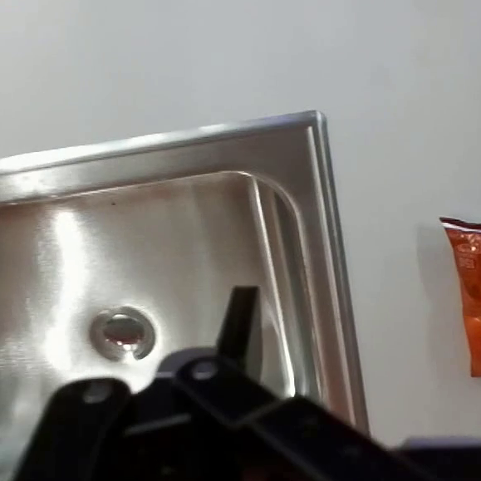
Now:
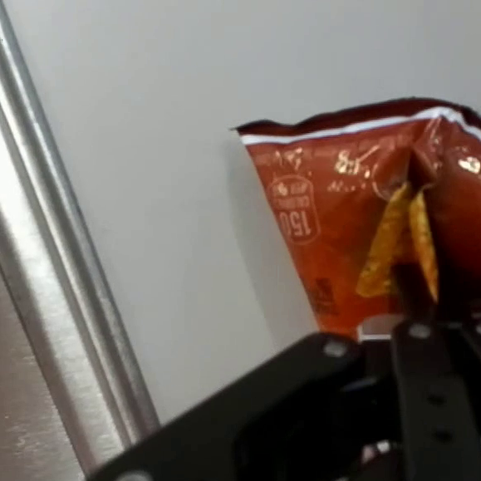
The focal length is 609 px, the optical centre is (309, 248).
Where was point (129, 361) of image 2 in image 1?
[345, 311]
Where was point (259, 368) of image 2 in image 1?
on the gripper
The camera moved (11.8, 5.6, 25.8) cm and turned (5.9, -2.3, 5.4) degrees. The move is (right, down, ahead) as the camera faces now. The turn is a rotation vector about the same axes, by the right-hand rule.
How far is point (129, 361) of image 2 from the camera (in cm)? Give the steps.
Same point in image 1: (345, 311)
Lens distortion: small
Without the rotation = (345, 311) rotated by (-5.9, 2.3, -5.4) degrees = (379, 371)
Shift in x = 379 - 129 = 250 px
Pixels from centre = 379 - 309 = 70 px
Depth = (focal length * move right - pixels from centre * move ahead) / shift = (609 * 11.8 - 70 * 25.8) / 250 = (7186.2 - 1806) / 250 = 5380.2 / 250 = 21.5 cm
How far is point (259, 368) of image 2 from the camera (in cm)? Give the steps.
Same point in image 1: it moves with the camera, so can't triangulate
Depth by eye: about 11.5 cm
